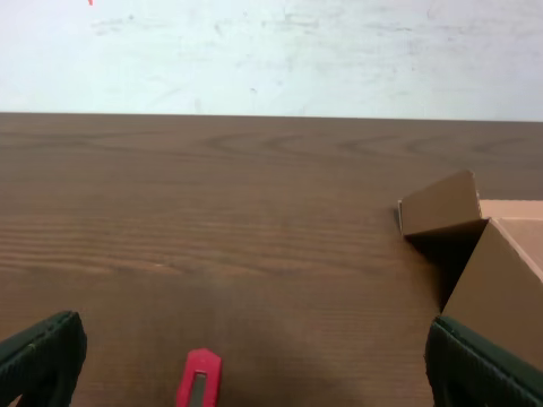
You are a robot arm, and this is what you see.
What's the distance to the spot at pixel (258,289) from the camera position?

313 mm

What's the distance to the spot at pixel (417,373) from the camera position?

263 mm

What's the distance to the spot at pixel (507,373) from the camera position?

68 mm

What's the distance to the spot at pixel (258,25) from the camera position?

515 mm

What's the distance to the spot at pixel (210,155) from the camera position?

491 mm

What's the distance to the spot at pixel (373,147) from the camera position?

534 mm

